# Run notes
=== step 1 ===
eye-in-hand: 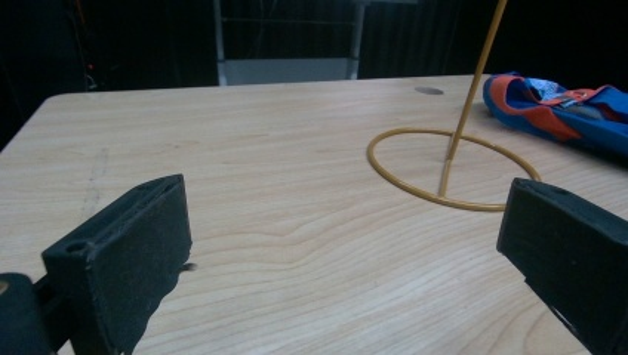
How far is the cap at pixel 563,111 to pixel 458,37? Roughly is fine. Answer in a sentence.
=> Going straight from the cap at pixel 563,111 to pixel 458,37 covers 127 centimetres.
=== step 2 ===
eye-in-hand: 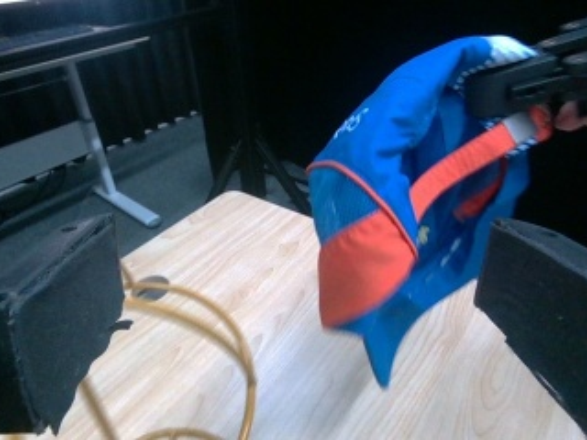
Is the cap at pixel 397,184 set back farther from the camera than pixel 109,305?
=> Yes.
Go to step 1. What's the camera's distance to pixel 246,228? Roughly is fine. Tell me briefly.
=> The camera sees pixel 246,228 at a depth of 22 centimetres.
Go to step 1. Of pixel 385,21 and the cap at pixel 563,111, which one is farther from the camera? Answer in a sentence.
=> In terms of distance to the camera, between the cap at pixel 563,111 and pixel 385,21 the larger belongs to pixel 385,21.
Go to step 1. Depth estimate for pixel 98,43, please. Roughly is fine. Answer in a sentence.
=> The estimated depth of pixel 98,43 from the camera is 164 centimetres.
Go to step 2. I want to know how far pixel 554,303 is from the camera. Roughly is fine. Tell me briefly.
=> Pixel 554,303 appears at a camera distance of 8 centimetres.
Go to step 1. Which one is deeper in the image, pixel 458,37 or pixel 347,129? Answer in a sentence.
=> As for pixel 347,129 and pixel 458,37, the farther away is pixel 458,37.
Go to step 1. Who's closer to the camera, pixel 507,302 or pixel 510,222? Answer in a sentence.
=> Out of pixel 507,302 and pixel 510,222, closest to the camera is pixel 510,222.
